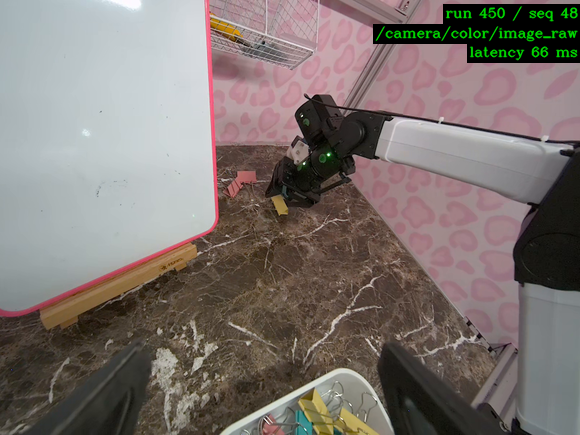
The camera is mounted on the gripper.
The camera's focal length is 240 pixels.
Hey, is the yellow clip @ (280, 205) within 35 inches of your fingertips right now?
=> Yes.
